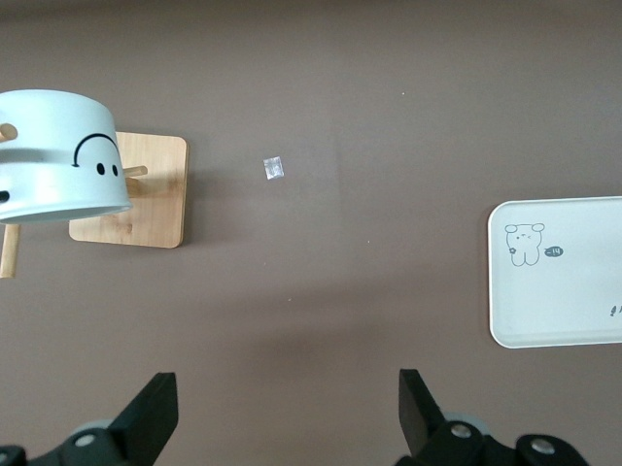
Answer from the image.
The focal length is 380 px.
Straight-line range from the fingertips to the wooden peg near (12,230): 29.4 cm.
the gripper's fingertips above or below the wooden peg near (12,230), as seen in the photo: Below.
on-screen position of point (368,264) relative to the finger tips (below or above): Above.
